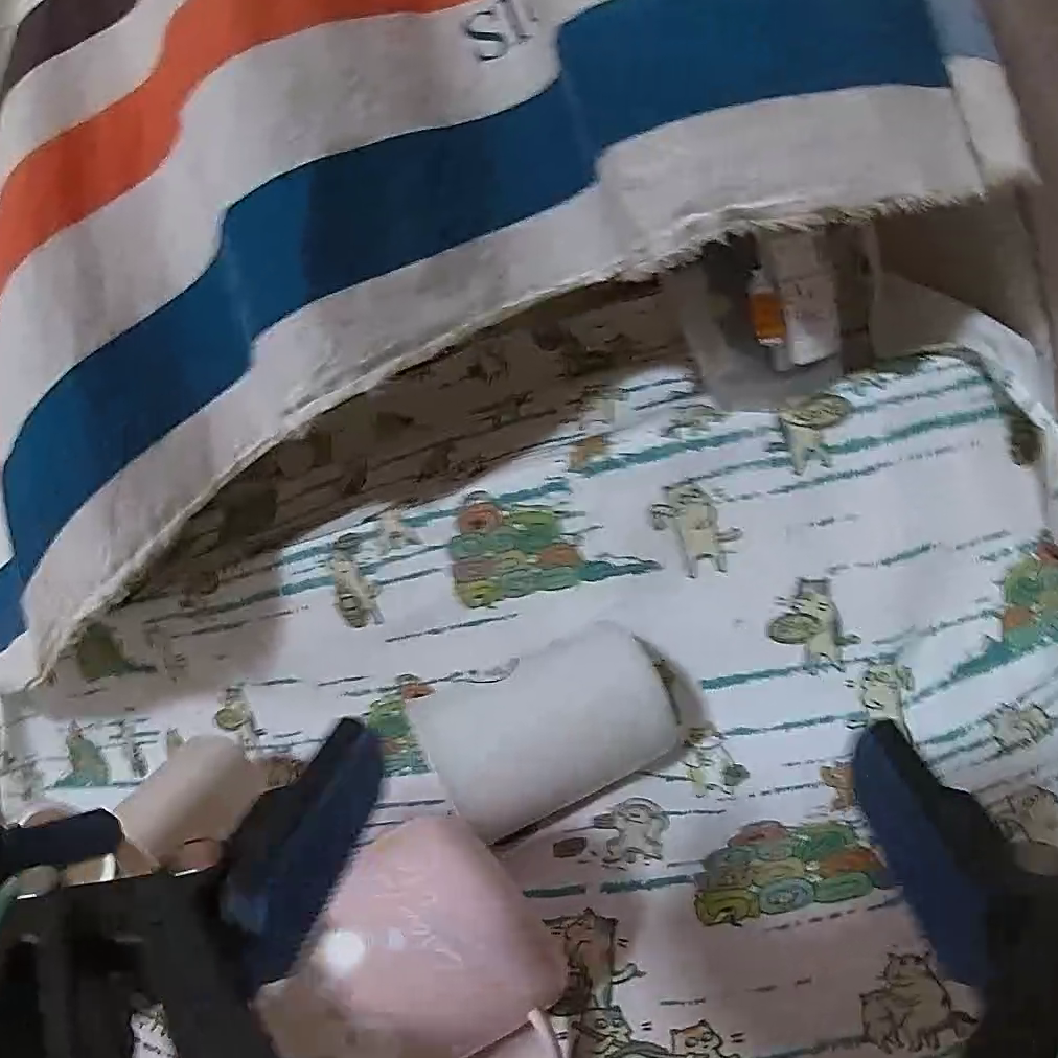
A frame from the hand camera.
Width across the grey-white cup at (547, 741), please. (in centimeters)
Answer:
Something like 7.3cm.
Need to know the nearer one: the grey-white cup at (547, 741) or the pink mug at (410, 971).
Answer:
Pretty sure it's the pink mug.
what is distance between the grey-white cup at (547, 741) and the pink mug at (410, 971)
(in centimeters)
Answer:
It comes to 12.9cm.
